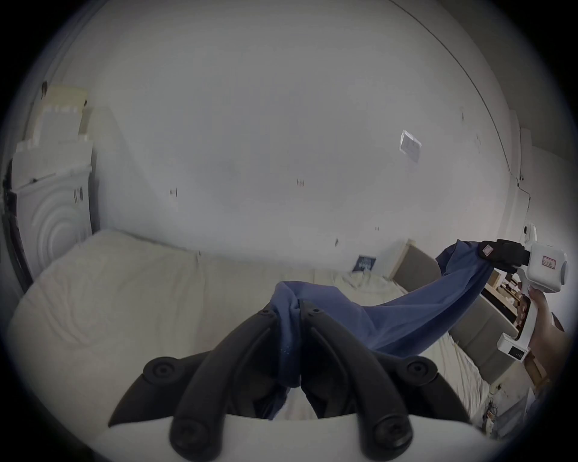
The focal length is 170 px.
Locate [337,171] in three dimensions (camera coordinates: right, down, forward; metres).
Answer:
(0.261, -0.330, 0.875)

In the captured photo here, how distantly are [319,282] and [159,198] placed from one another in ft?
3.194

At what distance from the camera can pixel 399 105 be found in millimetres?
767

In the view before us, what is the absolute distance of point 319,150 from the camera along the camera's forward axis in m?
0.817

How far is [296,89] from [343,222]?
79.8 cm

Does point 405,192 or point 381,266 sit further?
point 381,266

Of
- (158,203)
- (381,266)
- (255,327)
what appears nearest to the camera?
(255,327)

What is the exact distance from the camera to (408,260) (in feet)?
3.448

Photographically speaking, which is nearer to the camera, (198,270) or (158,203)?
(198,270)

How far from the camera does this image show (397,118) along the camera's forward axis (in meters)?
0.802

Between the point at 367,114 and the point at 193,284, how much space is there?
1.223m

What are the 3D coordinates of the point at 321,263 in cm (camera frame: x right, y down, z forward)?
(20.5, 20.0, 106.7)

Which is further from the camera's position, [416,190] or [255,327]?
[416,190]

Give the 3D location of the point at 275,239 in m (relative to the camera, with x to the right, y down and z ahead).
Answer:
(-0.076, 0.043, 0.949)

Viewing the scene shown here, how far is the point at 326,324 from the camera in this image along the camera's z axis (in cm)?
7.5

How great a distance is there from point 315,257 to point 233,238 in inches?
19.64

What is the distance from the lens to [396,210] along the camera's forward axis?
1.045 metres

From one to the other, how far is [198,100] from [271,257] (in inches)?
37.52

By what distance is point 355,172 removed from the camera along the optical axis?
89.6 centimetres

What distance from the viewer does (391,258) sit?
1.197m

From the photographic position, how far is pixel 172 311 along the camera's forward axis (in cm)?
42.3

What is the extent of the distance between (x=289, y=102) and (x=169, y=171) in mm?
706

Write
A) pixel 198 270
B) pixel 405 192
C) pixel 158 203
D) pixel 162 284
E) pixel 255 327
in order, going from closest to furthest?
pixel 255 327 → pixel 162 284 → pixel 198 270 → pixel 158 203 → pixel 405 192
